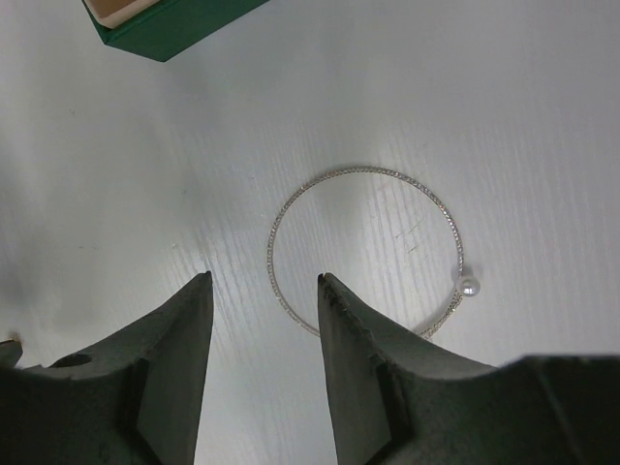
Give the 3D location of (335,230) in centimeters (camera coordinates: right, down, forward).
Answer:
(1.3, -0.1, 23.0)

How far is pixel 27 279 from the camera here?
0.25 m

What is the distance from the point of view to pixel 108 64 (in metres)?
0.21

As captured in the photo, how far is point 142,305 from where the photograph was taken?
0.25 m

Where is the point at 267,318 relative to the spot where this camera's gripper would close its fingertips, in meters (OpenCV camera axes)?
(-0.009, 0.033, 0.098)

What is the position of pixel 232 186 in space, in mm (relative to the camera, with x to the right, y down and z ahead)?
(-43, -25, 226)

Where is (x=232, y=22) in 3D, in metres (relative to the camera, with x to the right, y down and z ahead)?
(-0.039, -0.104, 0.205)

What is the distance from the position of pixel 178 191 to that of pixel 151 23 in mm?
93

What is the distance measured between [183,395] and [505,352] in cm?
20.7

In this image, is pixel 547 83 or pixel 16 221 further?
pixel 16 221

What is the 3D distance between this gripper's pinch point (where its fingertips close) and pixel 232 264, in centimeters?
9.4

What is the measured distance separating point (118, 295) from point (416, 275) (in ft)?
0.58

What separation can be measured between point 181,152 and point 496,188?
0.540 feet

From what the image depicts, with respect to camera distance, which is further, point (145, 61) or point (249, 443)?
point (249, 443)

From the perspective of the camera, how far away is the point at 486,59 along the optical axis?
20.5cm

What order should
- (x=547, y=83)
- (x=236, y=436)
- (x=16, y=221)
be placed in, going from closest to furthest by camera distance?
(x=547, y=83)
(x=16, y=221)
(x=236, y=436)

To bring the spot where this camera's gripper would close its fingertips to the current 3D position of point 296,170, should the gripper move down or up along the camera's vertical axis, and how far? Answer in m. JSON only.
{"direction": "up", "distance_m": 0.050}

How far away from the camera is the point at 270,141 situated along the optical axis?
0.22 m

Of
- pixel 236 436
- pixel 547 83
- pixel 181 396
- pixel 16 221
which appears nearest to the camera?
pixel 181 396

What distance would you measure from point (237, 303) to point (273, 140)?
97 millimetres

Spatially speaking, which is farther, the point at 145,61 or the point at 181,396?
the point at 145,61

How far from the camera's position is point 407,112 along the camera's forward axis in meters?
0.21

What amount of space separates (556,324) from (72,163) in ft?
0.93

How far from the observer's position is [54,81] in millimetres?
216

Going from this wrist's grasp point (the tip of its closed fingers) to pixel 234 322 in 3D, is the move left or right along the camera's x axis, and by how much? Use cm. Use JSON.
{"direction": "left", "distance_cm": 2.9}

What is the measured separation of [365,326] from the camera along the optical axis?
0.10 m

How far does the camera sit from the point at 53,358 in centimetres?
26.4
